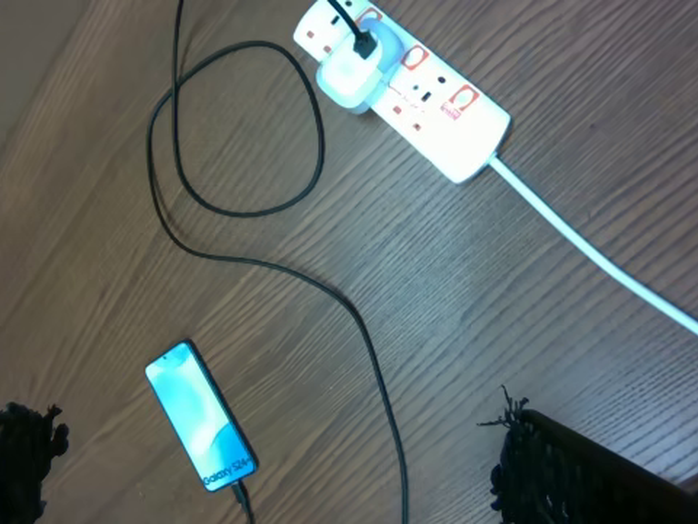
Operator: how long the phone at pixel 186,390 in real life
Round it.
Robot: ~16 centimetres
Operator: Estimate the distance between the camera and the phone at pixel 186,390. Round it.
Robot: ~52 centimetres
